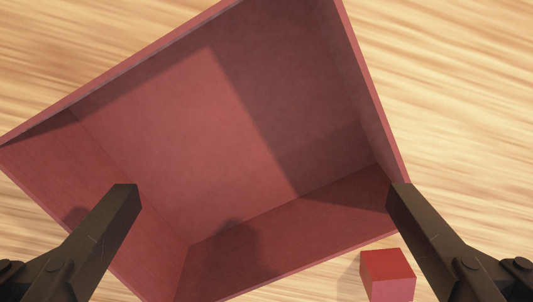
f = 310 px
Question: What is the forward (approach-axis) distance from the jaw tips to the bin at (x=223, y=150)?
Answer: Estimated 4.2 in.

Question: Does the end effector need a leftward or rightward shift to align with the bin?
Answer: The bin? left.

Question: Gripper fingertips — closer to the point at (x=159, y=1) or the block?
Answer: The nearer one: the point at (x=159, y=1).

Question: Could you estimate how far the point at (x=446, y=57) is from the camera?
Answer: I'd estimate 8.5 in.

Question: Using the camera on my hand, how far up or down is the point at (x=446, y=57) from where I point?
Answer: I'd say 1.5 in up.

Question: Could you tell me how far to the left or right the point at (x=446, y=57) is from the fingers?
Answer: Estimate: 5.1 in to the right.

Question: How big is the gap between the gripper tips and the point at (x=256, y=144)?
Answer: Close to 4.4 in.

